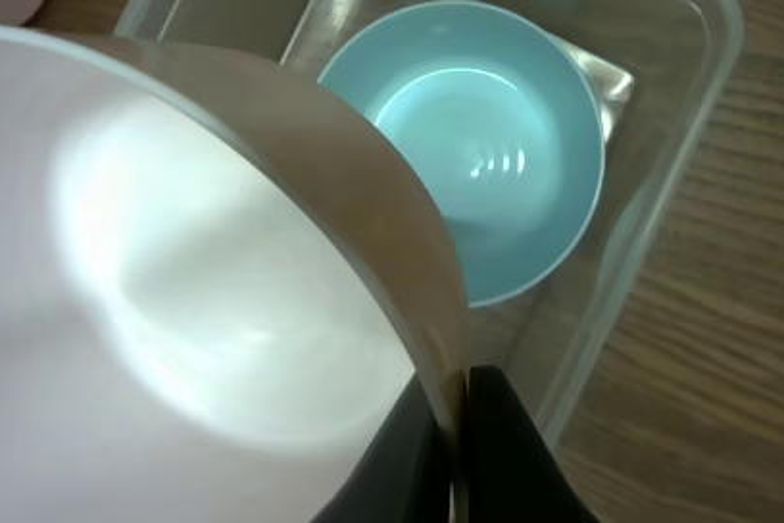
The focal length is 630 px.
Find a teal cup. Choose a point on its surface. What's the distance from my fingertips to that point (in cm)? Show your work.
Where the fingertips would meet: pixel (448, 403), depth ≈ 9.5 cm
Teal cup: pixel (462, 79), depth ≈ 27.8 cm
Ahead = object depth − fingertip depth = 27.8 − 9.5 = 18.3 cm
Right of the fingertips ≈ 0.6 cm
Down from the fingertips ≈ -7.7 cm
Straight-line distance = √(ahead² + right² + down²) = √(18.3² + 0.6² + (-7.7)²) = 19.9 cm
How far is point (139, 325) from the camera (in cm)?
14.4
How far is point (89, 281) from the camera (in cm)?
13.8
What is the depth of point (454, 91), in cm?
27.8
